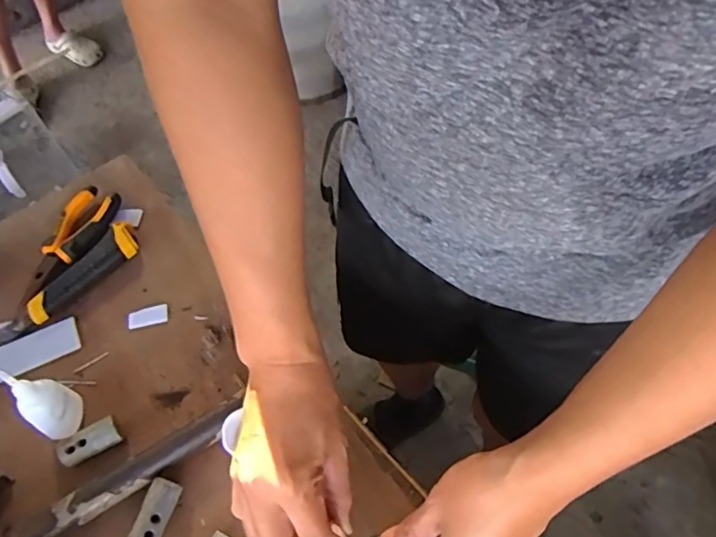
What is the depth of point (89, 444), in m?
0.49
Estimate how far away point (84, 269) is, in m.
0.59
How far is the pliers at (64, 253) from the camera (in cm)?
61.6
